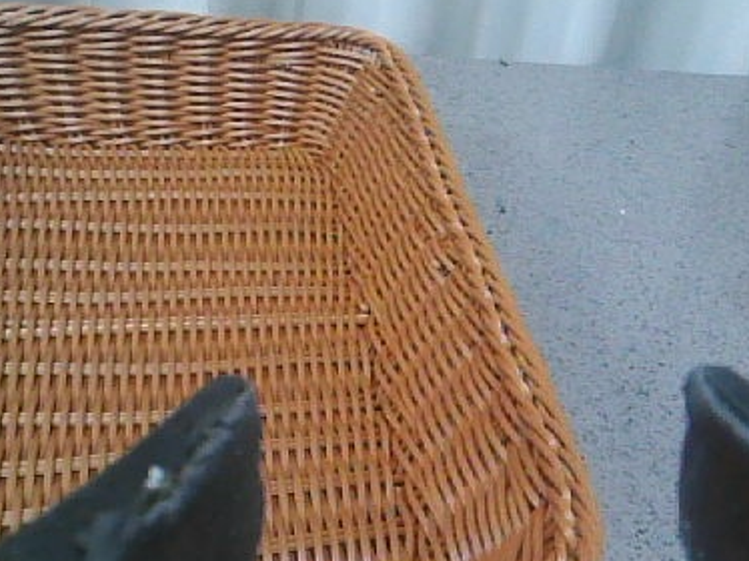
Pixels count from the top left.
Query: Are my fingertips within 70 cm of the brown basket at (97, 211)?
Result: Yes
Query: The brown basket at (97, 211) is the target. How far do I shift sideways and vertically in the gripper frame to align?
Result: Left: 15.7 cm, down: 8.0 cm
